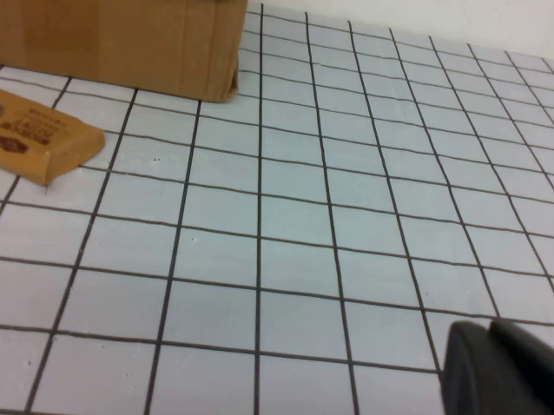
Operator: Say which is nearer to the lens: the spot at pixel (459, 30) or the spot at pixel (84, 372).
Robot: The spot at pixel (84, 372)
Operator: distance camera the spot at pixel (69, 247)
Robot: 11.1 inches
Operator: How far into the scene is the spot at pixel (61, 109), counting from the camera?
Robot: 14.4 inches
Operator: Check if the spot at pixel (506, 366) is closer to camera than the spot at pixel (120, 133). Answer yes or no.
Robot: Yes
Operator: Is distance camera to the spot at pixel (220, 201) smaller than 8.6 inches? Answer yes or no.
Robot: No
